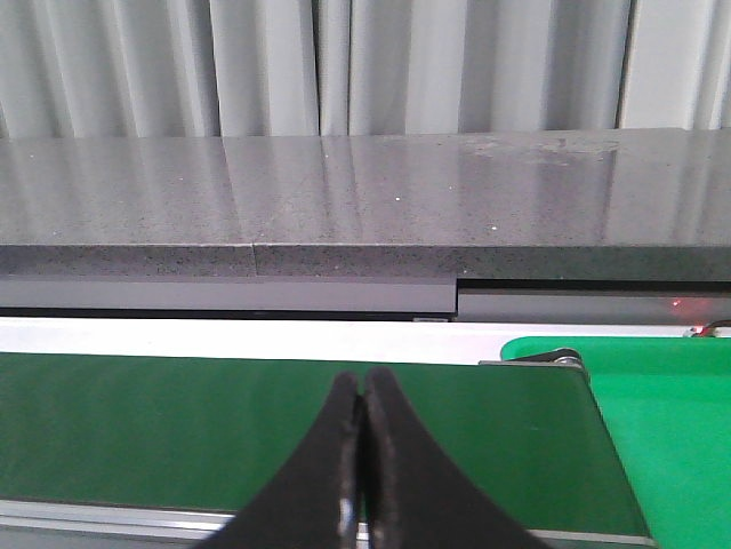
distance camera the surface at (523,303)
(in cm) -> 62.2
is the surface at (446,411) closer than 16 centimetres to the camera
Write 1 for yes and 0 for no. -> 0
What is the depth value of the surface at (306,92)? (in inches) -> 44.4
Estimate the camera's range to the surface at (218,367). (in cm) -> 43.5
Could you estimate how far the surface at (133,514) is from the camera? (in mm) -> 317
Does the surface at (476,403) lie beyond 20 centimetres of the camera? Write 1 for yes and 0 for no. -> 1
